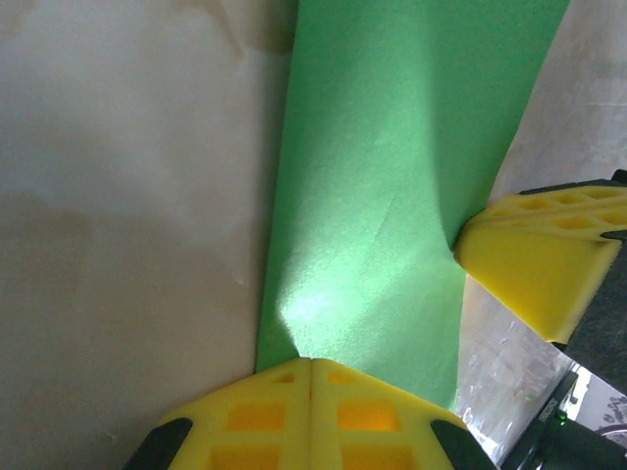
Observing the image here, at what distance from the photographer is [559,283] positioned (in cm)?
10.5

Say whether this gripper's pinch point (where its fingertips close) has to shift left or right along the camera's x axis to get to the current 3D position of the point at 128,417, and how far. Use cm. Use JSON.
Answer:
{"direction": "left", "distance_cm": 3.1}

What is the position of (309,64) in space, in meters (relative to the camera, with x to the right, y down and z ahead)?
(0.000, -0.030, 0.067)

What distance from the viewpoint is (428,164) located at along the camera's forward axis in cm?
10.3

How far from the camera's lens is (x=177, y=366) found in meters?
0.069

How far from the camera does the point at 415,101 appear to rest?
9.0 cm

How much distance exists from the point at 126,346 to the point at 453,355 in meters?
0.140

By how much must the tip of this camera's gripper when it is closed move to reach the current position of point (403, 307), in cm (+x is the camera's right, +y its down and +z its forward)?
(2.9, -1.3, 2.5)

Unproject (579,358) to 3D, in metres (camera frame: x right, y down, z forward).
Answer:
(0.079, 0.035, 0.110)

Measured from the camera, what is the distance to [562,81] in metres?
0.161

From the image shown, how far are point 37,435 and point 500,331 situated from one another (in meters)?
0.204

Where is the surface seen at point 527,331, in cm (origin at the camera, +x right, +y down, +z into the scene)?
(14.1, 5.9, 24.4)

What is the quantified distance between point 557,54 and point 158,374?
6.94 inches

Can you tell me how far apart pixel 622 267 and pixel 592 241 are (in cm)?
1.0

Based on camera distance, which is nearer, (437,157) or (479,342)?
(437,157)

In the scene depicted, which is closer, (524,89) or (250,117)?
(250,117)

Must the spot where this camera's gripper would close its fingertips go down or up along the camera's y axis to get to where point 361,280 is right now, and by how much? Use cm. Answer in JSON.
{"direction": "up", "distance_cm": 2.3}

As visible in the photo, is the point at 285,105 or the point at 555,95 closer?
the point at 285,105

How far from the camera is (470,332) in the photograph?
17.0cm

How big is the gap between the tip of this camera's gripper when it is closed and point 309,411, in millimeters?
27

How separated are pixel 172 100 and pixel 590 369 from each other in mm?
130

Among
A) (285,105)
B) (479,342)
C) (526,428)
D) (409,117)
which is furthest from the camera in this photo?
(526,428)

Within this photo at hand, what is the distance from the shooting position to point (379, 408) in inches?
2.79

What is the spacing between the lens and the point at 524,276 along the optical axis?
0.369 feet

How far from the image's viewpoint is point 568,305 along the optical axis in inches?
4.12

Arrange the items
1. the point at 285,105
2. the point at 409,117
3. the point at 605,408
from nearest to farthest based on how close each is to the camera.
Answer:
the point at 285,105 < the point at 409,117 < the point at 605,408

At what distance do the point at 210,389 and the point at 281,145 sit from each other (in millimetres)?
49
